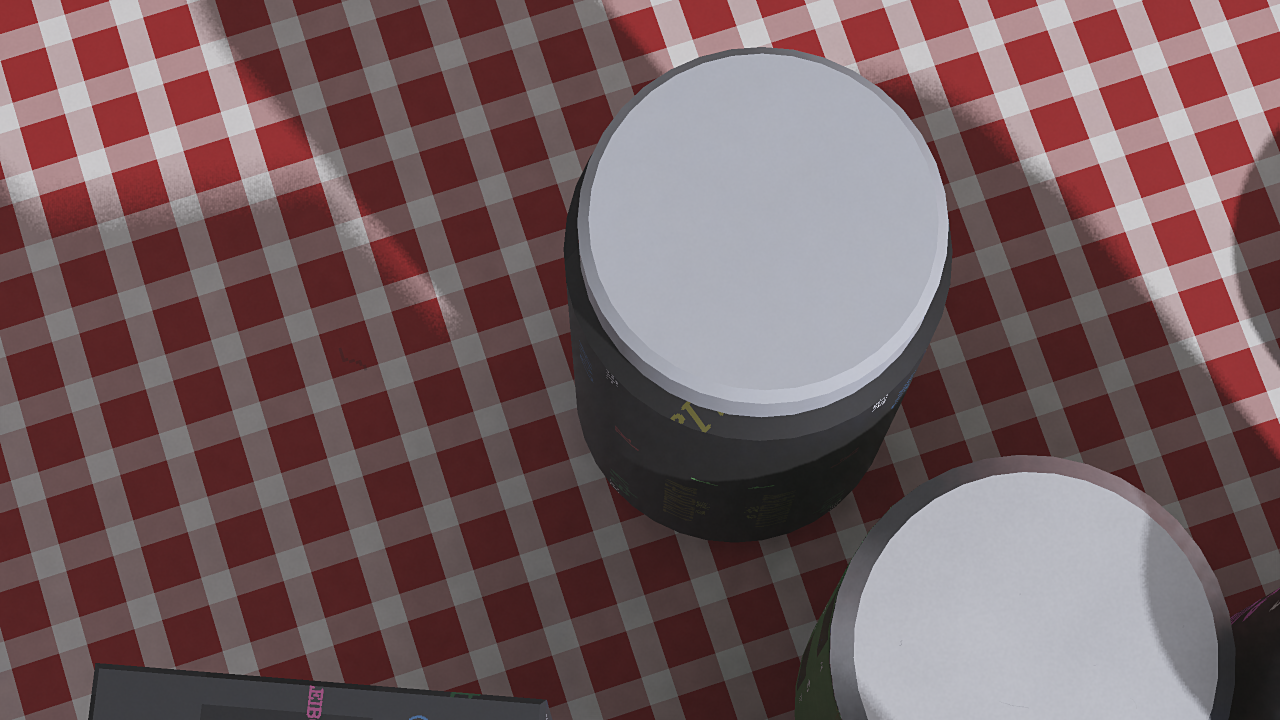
Query: Which of the surface at (690, 624) and the jar @ (751, 289) is at the front, depth-wise?
1) the jar @ (751, 289)
2) the surface at (690, 624)
Result: 1) the jar @ (751, 289)
Query: Where along the depth axis is the surface at (906, 276), counting from the camera?
1) 46 centimetres
2) 100 centimetres
3) 220 centimetres
Result: 1) 46 centimetres
Query: What's the z-distance of the surface at (150, 598) from the camera?
1) 34 centimetres
2) 58 centimetres
3) 11 centimetres
4) 19 centimetres
Result: 2) 58 centimetres
Query: What depth does the camera see the surface at (730, 604) at?
1) 27 centimetres
2) 58 centimetres
Result: 2) 58 centimetres
Query: How distant is the surface at (858, 326) from the jar @ (751, 289)? Answer in centimeters. No need to be exact.
Result: 2 centimetres
Query: how far away is the surface at (858, 326) from the camera in this shot
1) 46 centimetres
2) 90 centimetres
Result: 1) 46 centimetres
Query: Depth of the surface at (939, 337) from the viewer?
1) 28 centimetres
2) 19 centimetres
3) 41 centimetres
4) 60 centimetres
Result: 4) 60 centimetres
